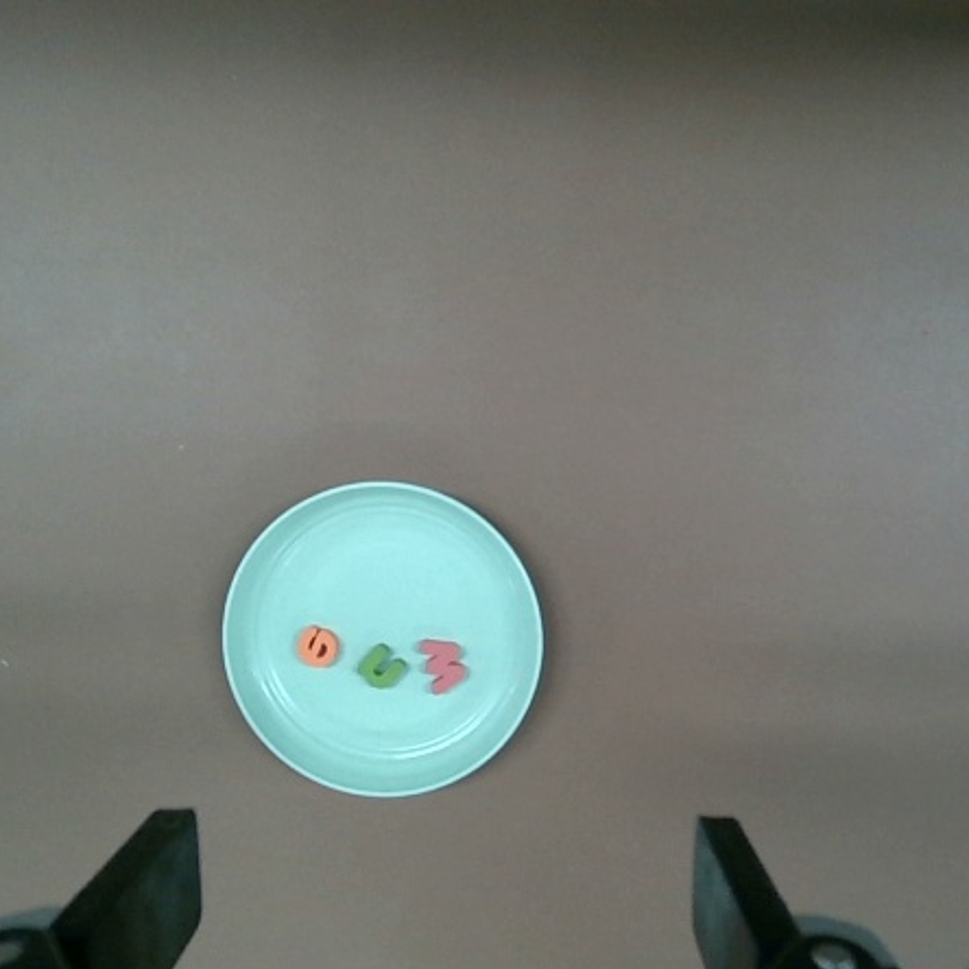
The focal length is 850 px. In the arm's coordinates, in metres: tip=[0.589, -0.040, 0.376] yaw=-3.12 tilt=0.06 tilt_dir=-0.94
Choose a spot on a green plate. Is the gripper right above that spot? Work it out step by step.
Green plate: pixel (385, 548)
Going straight down, the gripper lands at: (507, 585)
Offset right in the picture ≈ -0.078 m
Offset up in the picture ≈ 0.022 m
Picture right, in the arm's axes = (cos(yaw), sin(yaw)) = (cos(-3.12), sin(-3.12)) = (-1.000, -0.022)
Picture up, in the arm's axes = (-sin(yaw), cos(yaw)) = (0.022, -1.000)
Move = offset right × picture right + offset up × picture up = -0.078 × (-1.000, -0.022) + 0.022 × (0.022, -1.000) = (0.078, -0.020) m
Goal = tip + move = (0.589, -0.040) + (0.078, -0.020) = (0.667, -0.060) m
Distance to move = √(0.078² + (-0.020)²) = 0.081 m
Lined up (within 0.02 m)? 0.081 ≥ 0.02, so no
